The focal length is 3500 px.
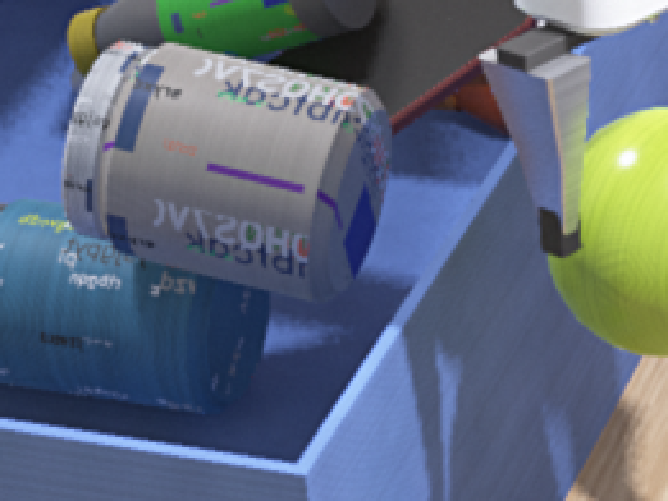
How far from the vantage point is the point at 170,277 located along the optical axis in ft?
4.45

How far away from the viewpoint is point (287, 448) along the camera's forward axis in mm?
1371

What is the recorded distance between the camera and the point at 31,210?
4.577ft

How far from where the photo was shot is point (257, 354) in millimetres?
1404

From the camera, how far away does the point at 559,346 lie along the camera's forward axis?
51.11 inches

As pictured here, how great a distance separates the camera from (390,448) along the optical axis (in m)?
1.13
